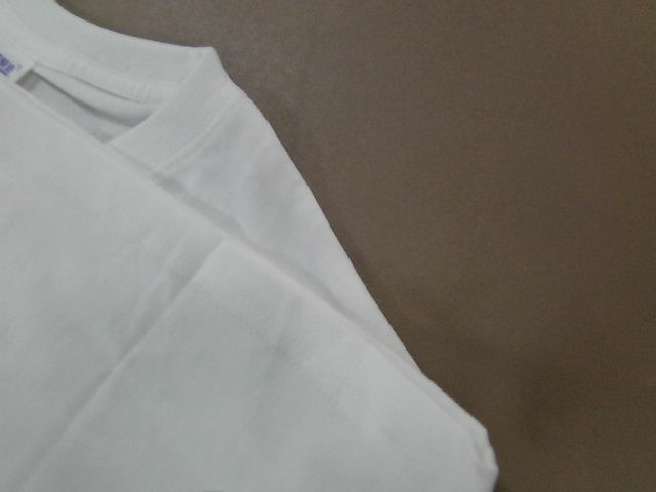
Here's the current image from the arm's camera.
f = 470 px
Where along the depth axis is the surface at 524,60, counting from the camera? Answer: Somewhere near 18.8 centimetres.
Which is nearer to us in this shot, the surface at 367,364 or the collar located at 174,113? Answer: The surface at 367,364 sits closer.
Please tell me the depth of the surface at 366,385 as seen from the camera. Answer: The surface at 366,385 sits about 16.5 centimetres away.
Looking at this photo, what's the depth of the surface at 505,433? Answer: Close to 16.1 centimetres.
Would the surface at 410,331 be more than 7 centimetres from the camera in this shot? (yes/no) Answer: yes
